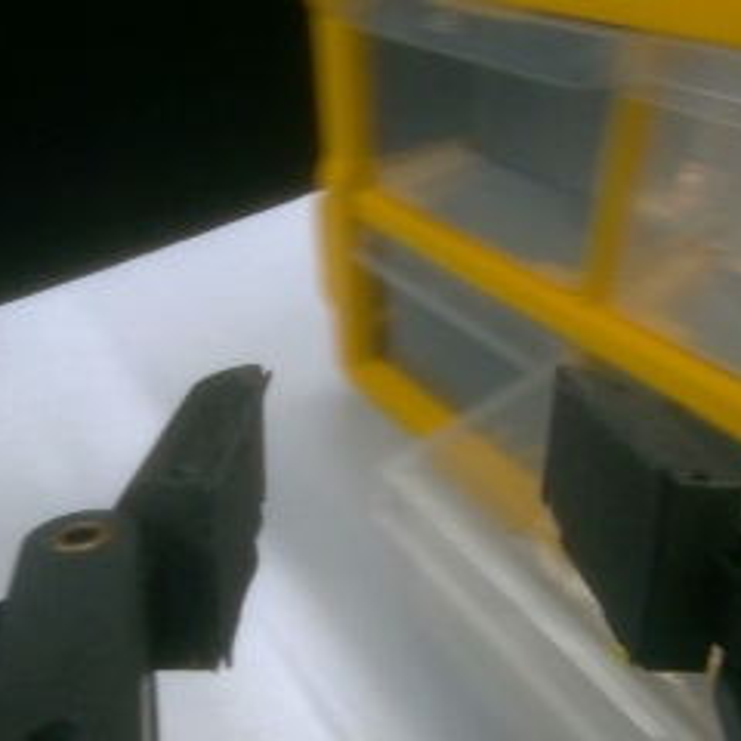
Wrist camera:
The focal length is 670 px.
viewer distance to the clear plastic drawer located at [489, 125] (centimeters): 22.5
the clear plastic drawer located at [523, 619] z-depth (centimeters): 15.4
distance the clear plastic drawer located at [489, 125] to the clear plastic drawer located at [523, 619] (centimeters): 15.7
